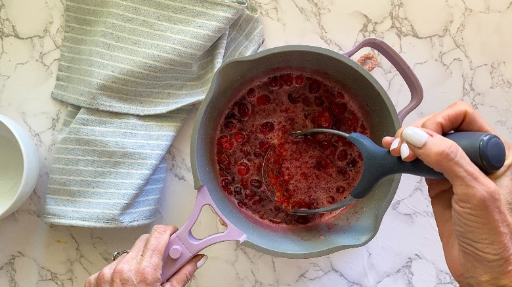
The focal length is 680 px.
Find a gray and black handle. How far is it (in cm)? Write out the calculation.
Position in the image: (393, 164)
Endpoints: (363, 168), (503, 149)
Apparent span = √((503 − 363)² + (168 − 149)²) = 141 px
Physical span ≈ 10.9 cm
Distance = focal length × physical span ÷ apparent span = 680 × 10.9 ÷ 141 = 52.6 cm
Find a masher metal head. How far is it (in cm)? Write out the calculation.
Position in the image: (275, 178)
Endpoints: (274, 143), (318, 212)
Apparent span = √((318 − 274)² + (212 − 143)²) = 82 px
Physical span ≈ 8.2 cm
Distance = focal length × physical span ÷ apparent span = 680 × 8.2 ÷ 82 = 68.0 cm
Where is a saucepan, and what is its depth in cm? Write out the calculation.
Position in the image: (268, 232)
Endpoints: (164, 280), (390, 48)
Apparent span = √((390 − 164)² + (280 − 48)²) = 324 px
Physical span ≈ 29.6 cm
Distance = focal length × physical span ÷ apparent span = 680 × 29.6 ÷ 324 = 62.1 cm
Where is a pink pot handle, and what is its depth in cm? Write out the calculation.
Position in the image: (192, 244)
Endpoints: (161, 281), (220, 211)
Apparent span = √((220 − 161)² + (281 − 211)²) = 92 px
Physical span ≈ 7.7 cm
Distance = focal length × physical span ÷ apparent span = 680 × 7.7 ÷ 92 = 56.9 cm
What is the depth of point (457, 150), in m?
0.497
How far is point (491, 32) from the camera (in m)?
0.685
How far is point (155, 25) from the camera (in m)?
0.650
